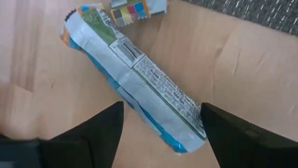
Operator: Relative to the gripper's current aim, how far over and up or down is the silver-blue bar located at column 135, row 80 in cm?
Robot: Left by 1.9 cm, up by 2.3 cm.
